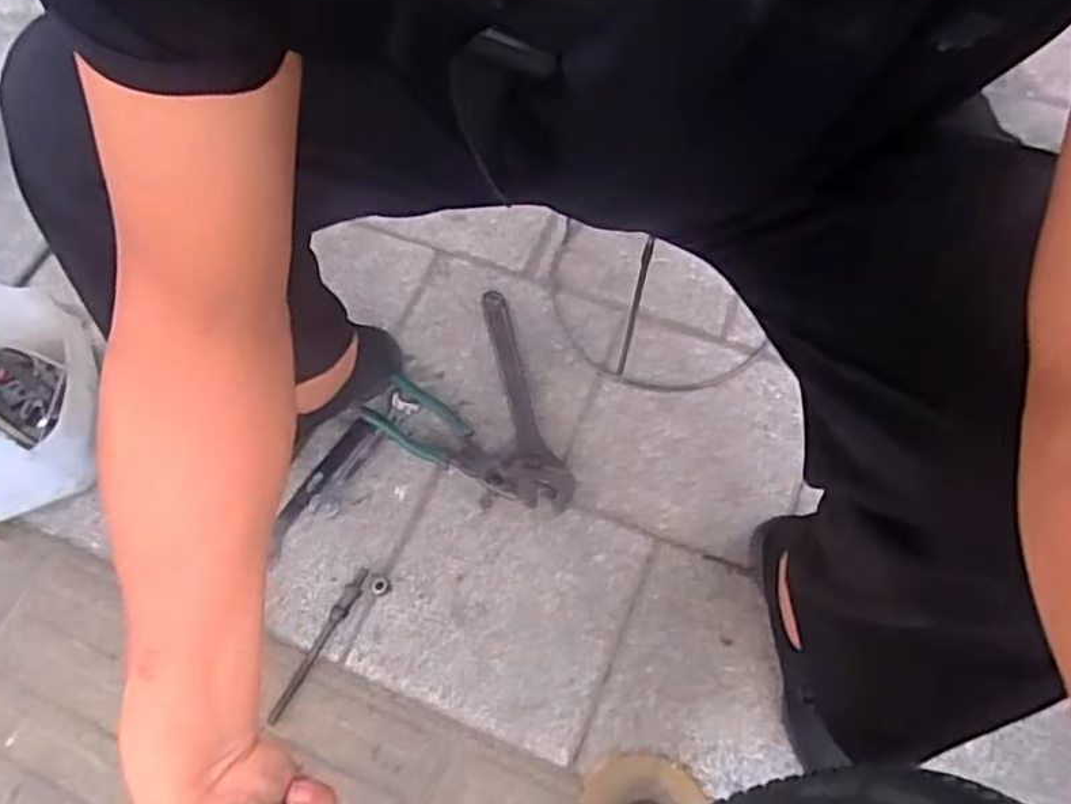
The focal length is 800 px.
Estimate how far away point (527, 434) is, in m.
0.912
